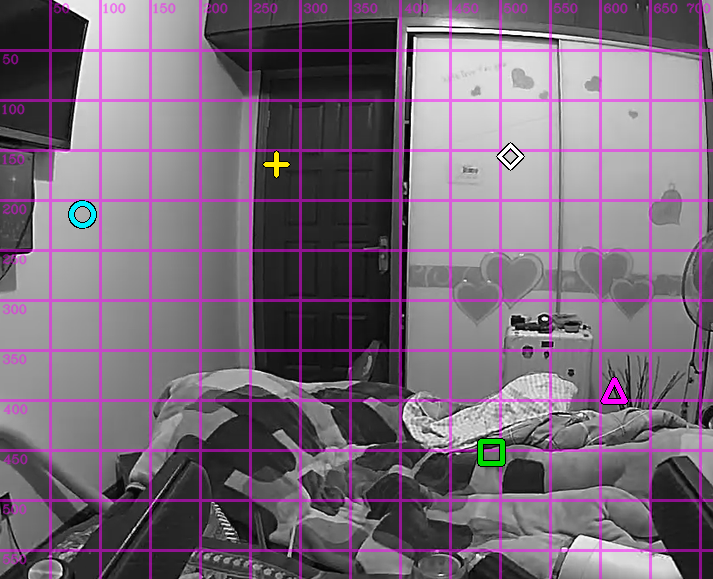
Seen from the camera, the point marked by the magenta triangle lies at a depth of 224 centimetres.
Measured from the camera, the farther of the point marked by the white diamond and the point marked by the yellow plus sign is the point marked by the yellow plus sign.
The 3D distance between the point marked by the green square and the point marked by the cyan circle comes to 154 centimetres.
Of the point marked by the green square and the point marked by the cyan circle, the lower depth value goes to the point marked by the green square.
